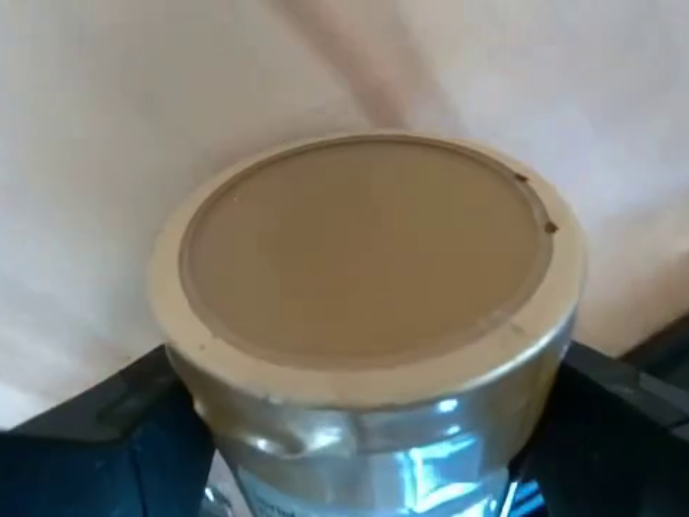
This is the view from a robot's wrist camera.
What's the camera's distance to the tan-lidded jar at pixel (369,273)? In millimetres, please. About 73 mm
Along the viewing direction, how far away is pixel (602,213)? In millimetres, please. About 124 mm
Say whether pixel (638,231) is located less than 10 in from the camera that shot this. Yes
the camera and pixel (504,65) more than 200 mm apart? No
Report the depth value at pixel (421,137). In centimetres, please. About 9.2 cm
